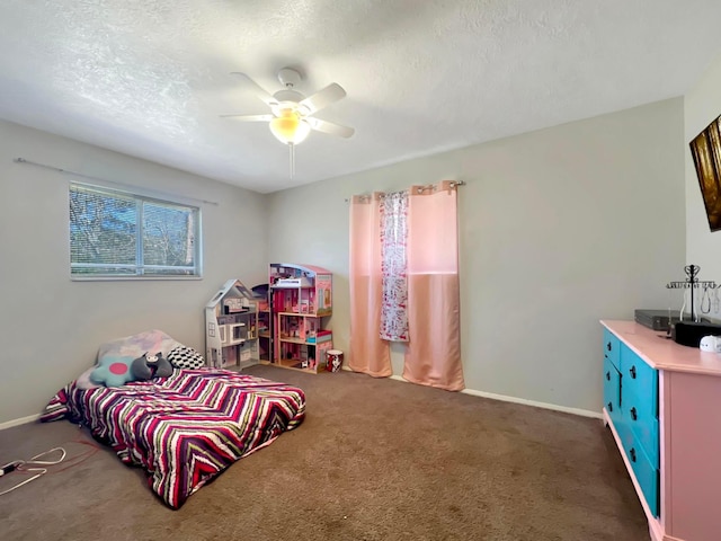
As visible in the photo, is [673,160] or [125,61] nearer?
[125,61]

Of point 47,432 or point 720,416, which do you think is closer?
point 720,416

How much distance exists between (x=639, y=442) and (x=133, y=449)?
2.72 meters

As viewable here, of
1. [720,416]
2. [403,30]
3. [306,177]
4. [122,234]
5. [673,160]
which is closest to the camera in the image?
[720,416]

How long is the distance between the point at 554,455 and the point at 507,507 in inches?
25.2

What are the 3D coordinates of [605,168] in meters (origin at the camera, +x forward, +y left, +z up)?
(2.37, -1.89, 0.79)

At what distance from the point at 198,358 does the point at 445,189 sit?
2.96 metres

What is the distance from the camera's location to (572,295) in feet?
8.18

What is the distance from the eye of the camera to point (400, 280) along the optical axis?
328 cm

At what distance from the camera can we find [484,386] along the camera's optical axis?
2.87m

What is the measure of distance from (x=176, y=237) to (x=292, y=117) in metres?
2.46

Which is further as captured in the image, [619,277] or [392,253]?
[392,253]

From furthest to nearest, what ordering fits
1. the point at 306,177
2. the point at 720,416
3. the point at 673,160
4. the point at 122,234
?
the point at 306,177 > the point at 122,234 > the point at 673,160 > the point at 720,416

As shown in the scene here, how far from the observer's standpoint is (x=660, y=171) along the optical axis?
2207 millimetres

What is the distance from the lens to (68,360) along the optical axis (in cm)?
265

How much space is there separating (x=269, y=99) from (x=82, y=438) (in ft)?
8.79

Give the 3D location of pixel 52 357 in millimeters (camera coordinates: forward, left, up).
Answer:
(2564, 2572, -729)

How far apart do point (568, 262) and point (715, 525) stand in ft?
5.71

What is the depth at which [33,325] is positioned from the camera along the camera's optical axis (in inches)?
97.1

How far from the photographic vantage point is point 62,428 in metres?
2.32

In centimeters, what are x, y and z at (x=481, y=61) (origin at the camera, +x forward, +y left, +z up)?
(175, -69, 119)

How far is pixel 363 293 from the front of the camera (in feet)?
11.7

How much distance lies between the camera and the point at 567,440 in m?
2.08
